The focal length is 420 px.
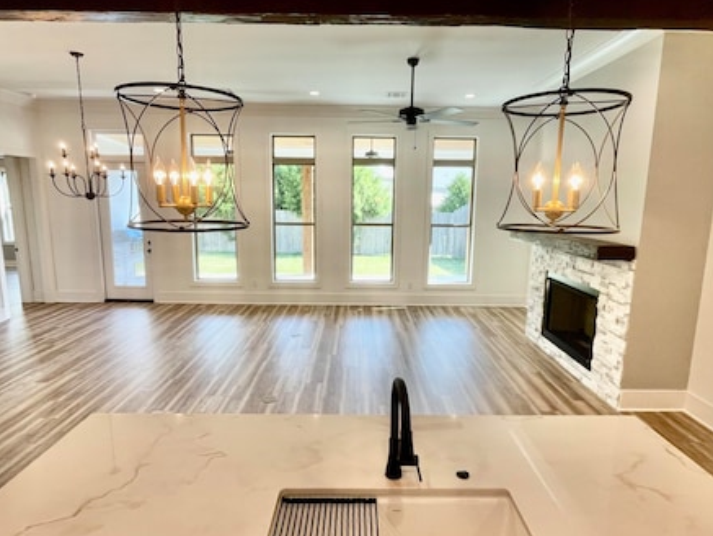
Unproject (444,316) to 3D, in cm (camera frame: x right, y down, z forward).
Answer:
(135, 74, 635)

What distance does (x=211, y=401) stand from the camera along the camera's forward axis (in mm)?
3640

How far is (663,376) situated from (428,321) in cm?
303

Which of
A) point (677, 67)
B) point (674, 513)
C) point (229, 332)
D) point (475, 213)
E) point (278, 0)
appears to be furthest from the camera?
point (475, 213)

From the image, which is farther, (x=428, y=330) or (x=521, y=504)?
(x=428, y=330)

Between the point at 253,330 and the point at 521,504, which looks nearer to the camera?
the point at 521,504

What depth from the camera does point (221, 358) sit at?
4.60 meters

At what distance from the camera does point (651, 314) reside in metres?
3.40

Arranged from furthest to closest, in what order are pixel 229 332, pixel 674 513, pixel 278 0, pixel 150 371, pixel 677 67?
pixel 229 332 → pixel 150 371 → pixel 677 67 → pixel 278 0 → pixel 674 513

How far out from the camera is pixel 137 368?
4.30 metres

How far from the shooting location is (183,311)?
647 cm

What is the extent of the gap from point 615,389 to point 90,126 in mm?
7647

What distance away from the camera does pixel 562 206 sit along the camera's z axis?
1491 mm

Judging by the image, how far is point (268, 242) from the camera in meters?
6.80

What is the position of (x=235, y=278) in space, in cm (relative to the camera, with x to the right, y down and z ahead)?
(-200, 18, 694)

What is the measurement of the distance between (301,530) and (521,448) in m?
0.82

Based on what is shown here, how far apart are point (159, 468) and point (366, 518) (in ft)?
2.30

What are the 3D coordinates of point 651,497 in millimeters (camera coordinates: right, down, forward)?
(901, 700, 1252)

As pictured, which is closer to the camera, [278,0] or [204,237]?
[278,0]

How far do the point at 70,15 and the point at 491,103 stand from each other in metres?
5.62

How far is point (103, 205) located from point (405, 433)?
22.9 feet

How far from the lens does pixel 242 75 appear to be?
4936 mm

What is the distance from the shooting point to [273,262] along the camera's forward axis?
22.6 ft
